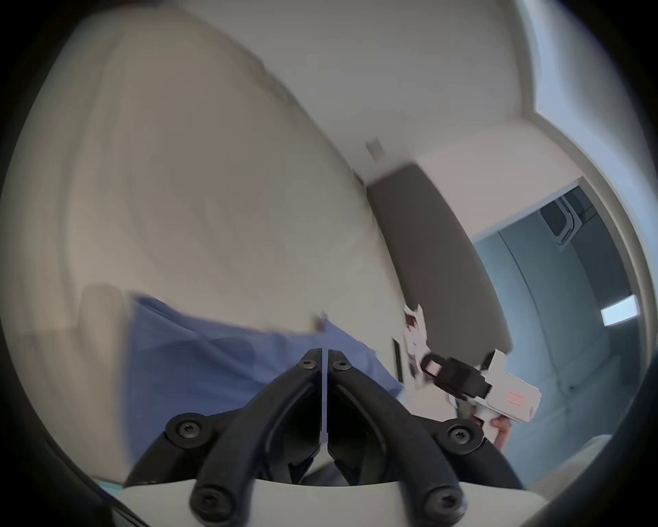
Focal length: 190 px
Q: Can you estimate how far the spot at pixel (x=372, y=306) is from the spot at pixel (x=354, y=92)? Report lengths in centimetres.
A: 126.5 cm.
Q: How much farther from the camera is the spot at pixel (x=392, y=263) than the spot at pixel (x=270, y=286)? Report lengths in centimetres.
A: 94.9 cm.
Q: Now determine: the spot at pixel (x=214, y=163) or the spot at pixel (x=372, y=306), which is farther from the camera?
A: The spot at pixel (x=372, y=306).
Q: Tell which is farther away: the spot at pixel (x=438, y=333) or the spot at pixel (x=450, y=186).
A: The spot at pixel (x=450, y=186).
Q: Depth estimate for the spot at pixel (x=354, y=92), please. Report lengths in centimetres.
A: 91.7 cm.
